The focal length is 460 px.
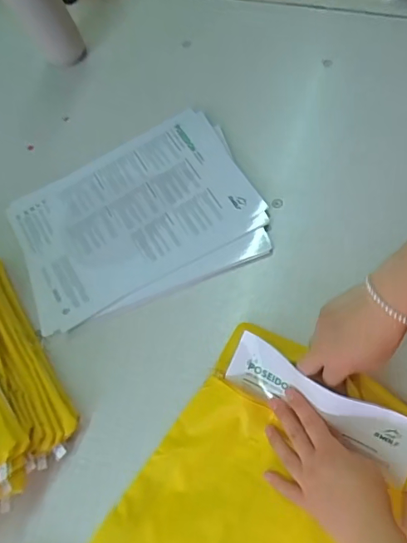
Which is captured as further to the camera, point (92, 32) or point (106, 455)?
point (92, 32)

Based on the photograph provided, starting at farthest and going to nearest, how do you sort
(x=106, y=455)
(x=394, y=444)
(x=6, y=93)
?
1. (x=6, y=93)
2. (x=106, y=455)
3. (x=394, y=444)

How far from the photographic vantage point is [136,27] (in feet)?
2.610

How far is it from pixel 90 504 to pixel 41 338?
0.643 feet

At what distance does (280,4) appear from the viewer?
749 millimetres

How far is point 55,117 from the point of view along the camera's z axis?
759 millimetres

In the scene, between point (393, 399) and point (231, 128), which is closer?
point (393, 399)

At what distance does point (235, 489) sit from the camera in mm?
447

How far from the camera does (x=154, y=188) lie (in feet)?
2.075

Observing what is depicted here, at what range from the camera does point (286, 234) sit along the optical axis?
56.8 cm

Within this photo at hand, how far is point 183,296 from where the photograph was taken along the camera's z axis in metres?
0.561

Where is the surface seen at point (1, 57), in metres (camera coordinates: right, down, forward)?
(-0.273, -0.293, 0.760)

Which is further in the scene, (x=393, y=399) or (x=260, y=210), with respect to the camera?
(x=260, y=210)

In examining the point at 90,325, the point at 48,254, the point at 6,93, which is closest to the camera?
the point at 90,325

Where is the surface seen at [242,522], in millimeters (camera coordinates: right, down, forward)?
(38, 247, 432)

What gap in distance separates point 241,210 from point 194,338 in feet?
0.550

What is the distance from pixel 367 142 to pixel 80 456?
51.6 cm

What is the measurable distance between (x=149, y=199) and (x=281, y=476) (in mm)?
375

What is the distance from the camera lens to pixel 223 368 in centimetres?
48.6

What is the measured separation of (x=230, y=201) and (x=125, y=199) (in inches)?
5.45

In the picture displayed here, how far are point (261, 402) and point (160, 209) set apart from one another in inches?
10.94

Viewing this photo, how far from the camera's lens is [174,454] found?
46.9cm

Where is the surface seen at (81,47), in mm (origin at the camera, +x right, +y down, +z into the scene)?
(-170, -326, 781)
